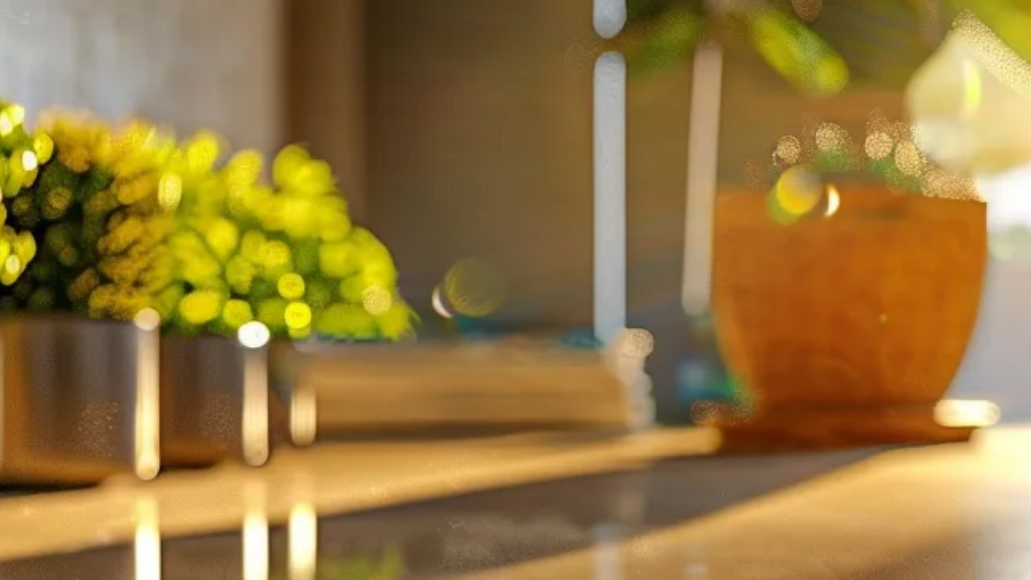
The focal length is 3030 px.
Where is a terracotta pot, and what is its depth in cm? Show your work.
Location: (848, 316)
Opposite edges: (722, 429), (985, 219)
Span in pixels = sqrt((985 - 722)**2 + (429 - 219)**2) = 337 px
Physical span ~ 17.8 cm
Depth = focal length * physical span / span in pixels = 3030 * 17.8 / 337 = 160.0 cm
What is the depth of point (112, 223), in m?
1.19
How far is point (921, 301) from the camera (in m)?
1.58
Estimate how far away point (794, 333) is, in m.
1.61
